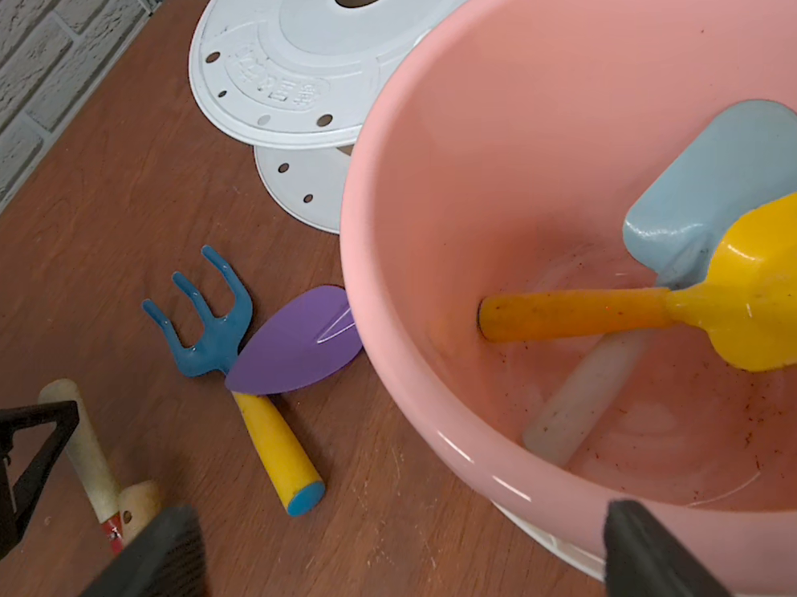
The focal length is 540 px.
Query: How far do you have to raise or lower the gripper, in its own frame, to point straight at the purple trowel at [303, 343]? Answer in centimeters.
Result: The up/down offset of the purple trowel at [303, 343] from the tool axis, in the end effector's frame, is 14 cm down.
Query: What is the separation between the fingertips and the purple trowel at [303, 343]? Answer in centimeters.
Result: The separation between the fingertips and the purple trowel at [303, 343] measures 29 cm.
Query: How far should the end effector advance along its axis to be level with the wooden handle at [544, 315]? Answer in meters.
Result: Along the tool axis, the wooden handle at [544, 315] sits beyond the tool tip by 0.16 m.
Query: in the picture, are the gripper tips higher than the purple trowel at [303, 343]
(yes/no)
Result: No.
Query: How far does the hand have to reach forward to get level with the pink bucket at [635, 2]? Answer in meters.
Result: Along the gripper's pointing direction, the pink bucket at [635, 2] lies ahead of the fingertips by 0.19 m.
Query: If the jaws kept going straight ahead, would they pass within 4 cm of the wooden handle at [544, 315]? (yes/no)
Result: no
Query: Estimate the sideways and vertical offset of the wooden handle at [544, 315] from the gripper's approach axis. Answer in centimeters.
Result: Aligning the claw with the wooden handle at [544, 315] in the gripper frame takes 7 cm right and 7 cm down.
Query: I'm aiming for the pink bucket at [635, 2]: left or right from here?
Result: The lateral correction needed for the pink bucket at [635, 2] is to the right.
